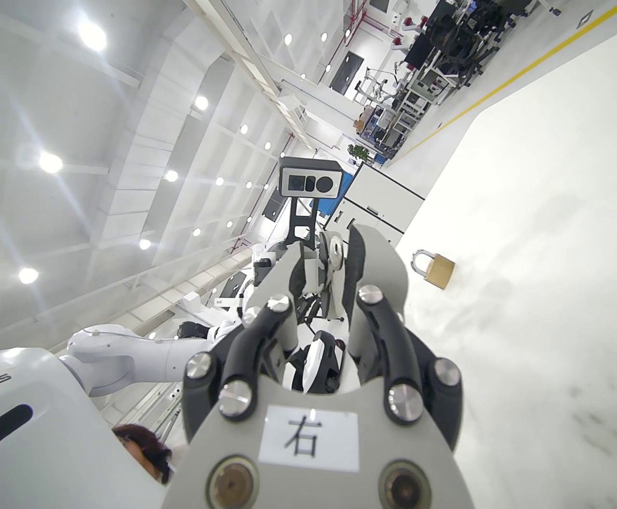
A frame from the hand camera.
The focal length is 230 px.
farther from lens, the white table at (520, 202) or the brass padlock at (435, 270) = the brass padlock
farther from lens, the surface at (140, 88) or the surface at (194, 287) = the surface at (194, 287)
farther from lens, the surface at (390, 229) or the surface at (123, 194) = the surface at (123, 194)
